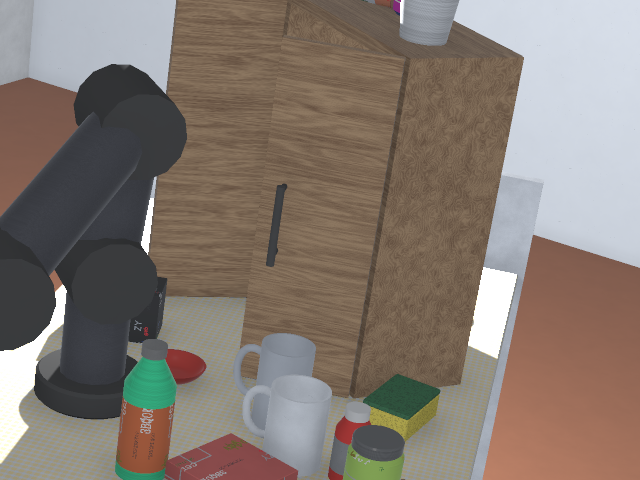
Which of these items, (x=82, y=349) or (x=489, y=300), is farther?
(x=489, y=300)

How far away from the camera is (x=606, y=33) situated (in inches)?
180.55

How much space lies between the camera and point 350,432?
1921 millimetres

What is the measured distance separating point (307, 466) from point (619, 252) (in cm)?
294.8

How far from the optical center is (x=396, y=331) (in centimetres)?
215.5

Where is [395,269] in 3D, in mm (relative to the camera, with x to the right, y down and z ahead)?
(100, 39, 2112)

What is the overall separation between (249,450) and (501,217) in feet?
2.782

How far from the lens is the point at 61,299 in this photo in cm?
232.4

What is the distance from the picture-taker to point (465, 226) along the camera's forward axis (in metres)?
2.141

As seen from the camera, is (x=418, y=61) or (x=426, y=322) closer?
(x=418, y=61)

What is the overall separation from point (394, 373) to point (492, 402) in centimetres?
61.4

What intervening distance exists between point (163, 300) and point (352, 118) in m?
0.424

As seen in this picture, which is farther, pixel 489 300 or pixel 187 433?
pixel 489 300

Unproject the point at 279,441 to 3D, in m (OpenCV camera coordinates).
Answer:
(-0.049, 0.244, 1.937)

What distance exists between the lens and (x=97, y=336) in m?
1.995

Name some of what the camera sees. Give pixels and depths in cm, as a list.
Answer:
- sponge (403, 405): 207.8 cm
- mug (293, 420): 192.1 cm

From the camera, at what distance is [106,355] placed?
2.010 m

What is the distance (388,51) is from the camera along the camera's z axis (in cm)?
203.4
